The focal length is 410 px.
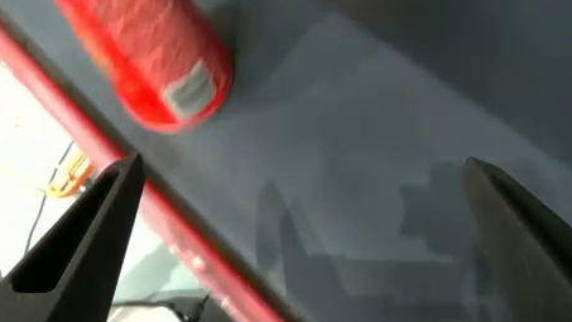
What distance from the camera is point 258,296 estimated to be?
211mm

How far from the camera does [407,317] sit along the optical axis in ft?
0.649

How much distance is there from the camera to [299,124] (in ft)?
0.794

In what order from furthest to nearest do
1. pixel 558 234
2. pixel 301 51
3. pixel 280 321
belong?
pixel 301 51 > pixel 280 321 > pixel 558 234

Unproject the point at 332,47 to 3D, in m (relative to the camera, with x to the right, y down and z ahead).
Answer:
(0.028, -0.070, 0.257)

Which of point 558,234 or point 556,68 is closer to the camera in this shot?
point 558,234

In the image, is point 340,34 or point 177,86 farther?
point 340,34

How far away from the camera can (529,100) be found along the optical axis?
230mm

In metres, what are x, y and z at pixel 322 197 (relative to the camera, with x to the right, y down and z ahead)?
(0.020, 0.020, 0.224)

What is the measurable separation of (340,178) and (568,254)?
14.3cm

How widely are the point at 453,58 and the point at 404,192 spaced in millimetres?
87

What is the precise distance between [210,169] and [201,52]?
66mm

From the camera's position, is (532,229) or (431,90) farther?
(431,90)

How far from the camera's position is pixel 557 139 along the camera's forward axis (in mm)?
221

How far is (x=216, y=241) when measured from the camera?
222 mm

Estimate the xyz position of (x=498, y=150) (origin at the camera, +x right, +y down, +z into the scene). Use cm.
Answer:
(11.3, -0.5, 22.2)

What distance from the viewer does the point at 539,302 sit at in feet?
0.286

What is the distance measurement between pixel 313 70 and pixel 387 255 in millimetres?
118

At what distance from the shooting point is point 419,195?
21.9 cm

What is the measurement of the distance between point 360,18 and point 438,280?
0.162 m

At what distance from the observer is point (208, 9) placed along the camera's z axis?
0.908 feet

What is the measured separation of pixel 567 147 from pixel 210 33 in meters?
0.197

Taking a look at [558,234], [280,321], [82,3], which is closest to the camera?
[558,234]
